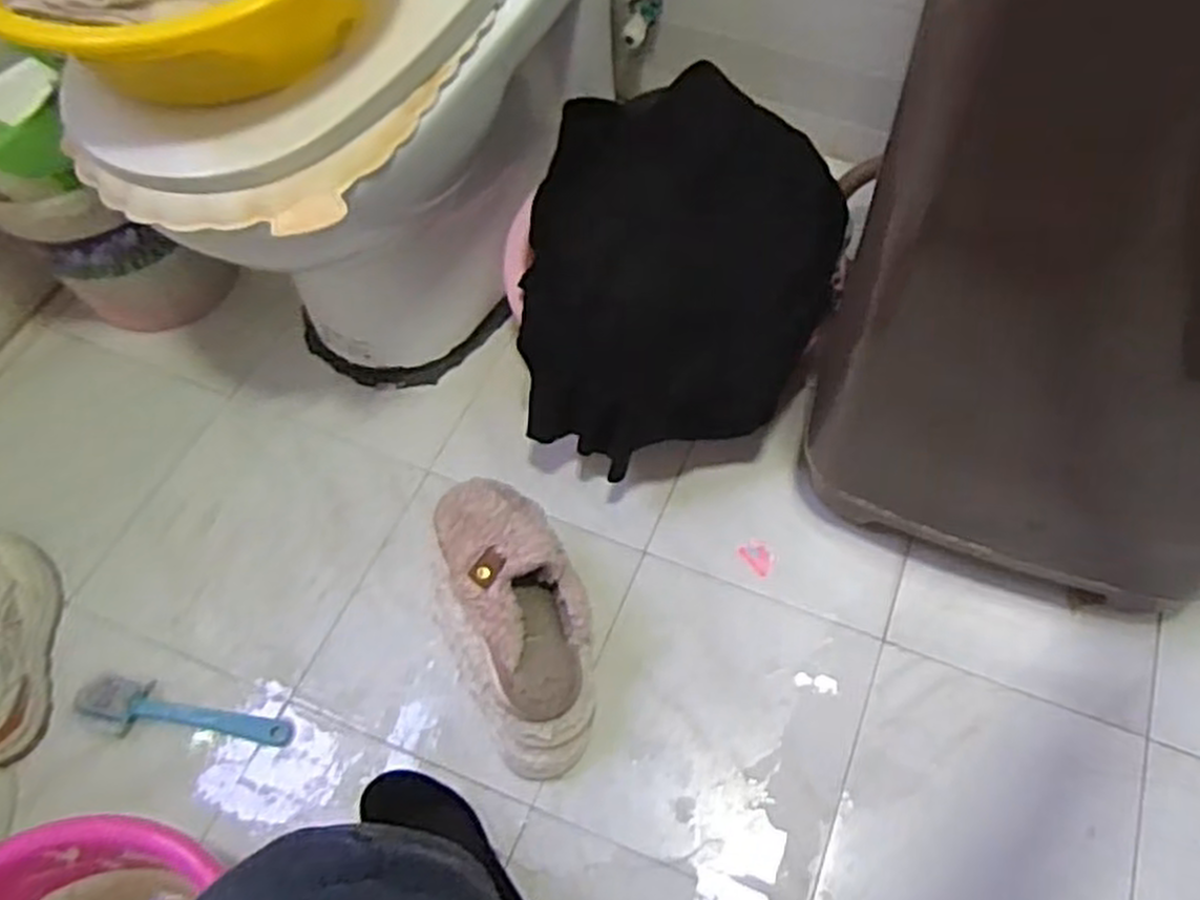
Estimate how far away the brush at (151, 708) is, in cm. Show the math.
Edges: (77, 692), (289, 745)
True span across the line of sight ≈ 23.1 cm
Span in pixels = √((289 - 77)² + (745 - 692)²) = 219 px
Focal length ≈ 840 px
Distance from the camera = focal length × true span / span in pixels = 840 × 23.1 / 219 = 88.6 cm
